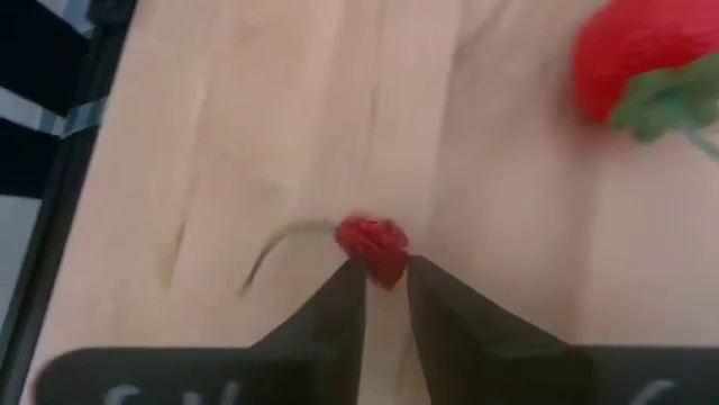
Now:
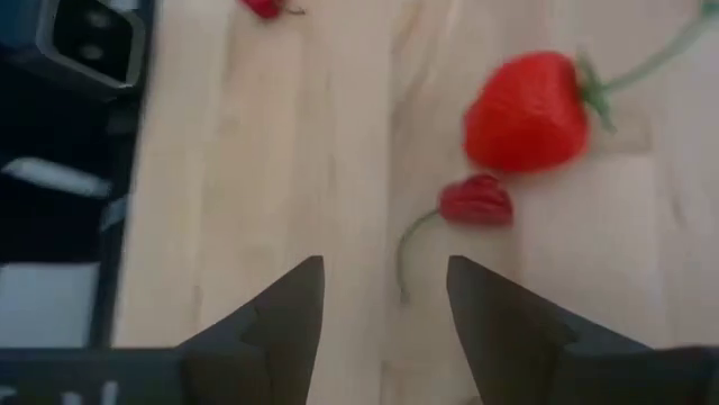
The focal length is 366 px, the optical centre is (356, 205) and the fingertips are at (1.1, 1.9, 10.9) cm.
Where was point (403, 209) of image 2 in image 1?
[459, 165]
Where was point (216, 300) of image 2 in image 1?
[203, 243]
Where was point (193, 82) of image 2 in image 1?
out of view
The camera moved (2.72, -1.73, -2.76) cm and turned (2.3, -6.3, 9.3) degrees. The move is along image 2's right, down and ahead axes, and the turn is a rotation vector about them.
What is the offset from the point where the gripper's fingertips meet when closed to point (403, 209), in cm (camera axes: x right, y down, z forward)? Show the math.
In image 1: (459, 165)
Lens distortion: small
Without the rotation = (459, 165) rotated by (-2.3, 6.3, -9.3) degrees = (496, 159)
Shift in x = 496 − 403 = 93 px
Pixels from centre = 496 − 356 = 140 px
Depth = (focal length × move right − pixels from centre × move ahead) / shift = (366 × 2.72 − 140 × (-2.76)) / 93 = (995.52 − (-386.4)) / 93 = 1381.92 / 93 = 14.9 cm
Right of the camera = (x − centre x) × depth / focal length = (403 − 356) × 14.9 / 366 = 1.9 cm
Down from the camera = (y − centre y) × depth / focal length = (209 − 205) × 14.9 / 366 = 0.2 cm
Offset = (right, down, depth) − fingertips = (1.9, 0.2, 14.9) − (1.1, 1.9, 10.9) = (0.8, -1.7, 4.0) cm
If I closed now, would that point be between the fingertips? no
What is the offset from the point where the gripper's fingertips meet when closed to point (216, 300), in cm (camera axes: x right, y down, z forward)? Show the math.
In image 1: (203, 243)
Lens distortion: small
Without the rotation = (203, 243) rotated by (-2.3, 6.3, -9.3) degrees = (256, 276)
Shift in x = 256 − 216 = 40 px
Pixels from centre = 256 − 356 = -100 px
Depth = (focal length × move right − pixels from centre × move ahead) / shift = (366 × 2.72 − (-100) × (-2.76)) / 40 = (995.52 − 276) / 40 = 719.52 / 40 = 18.0 cm
Right of the camera = (x − centre x) × depth / focal length = (216 − 356) × 18.0 / 366 = -6.9 cm
Down from the camera = (y − centre y) × depth / focal length = (300 − 205) × 18.0 / 366 = 4.7 cm
Offset = (right, down, depth) − fingertips = (-6.9, 4.7, 18.0) − (1.1, 1.9, 10.9) = (-8.0, 2.8, 7.1) cm
If I closed now, would that point be between the fingertips? no
